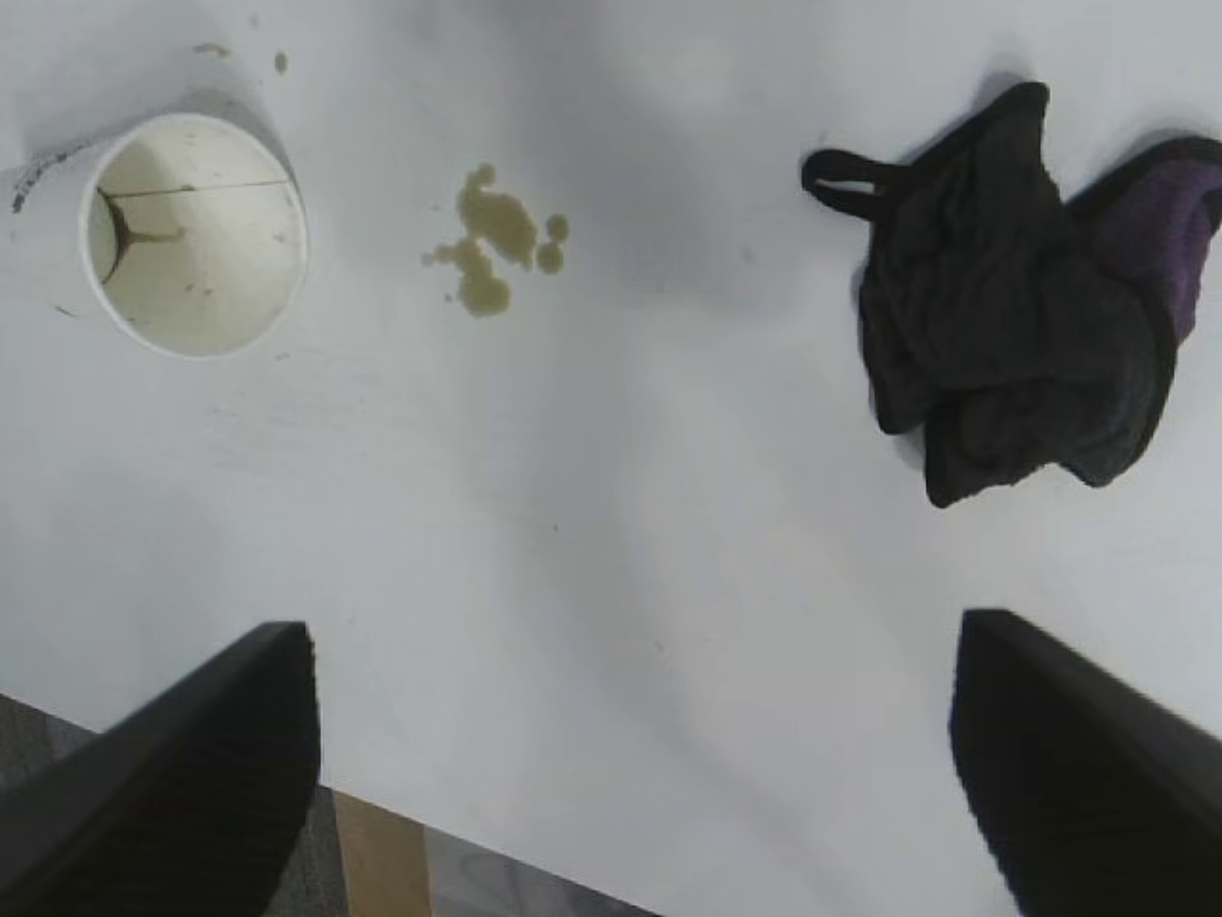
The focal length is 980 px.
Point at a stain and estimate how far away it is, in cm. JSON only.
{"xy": [491, 239], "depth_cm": 34.6}
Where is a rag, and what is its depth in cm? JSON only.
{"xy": [1020, 335], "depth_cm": 24.3}
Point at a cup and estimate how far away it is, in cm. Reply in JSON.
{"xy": [193, 232], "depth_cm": 35.4}
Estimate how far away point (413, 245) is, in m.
0.36
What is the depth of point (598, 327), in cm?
33.7
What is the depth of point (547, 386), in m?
0.35
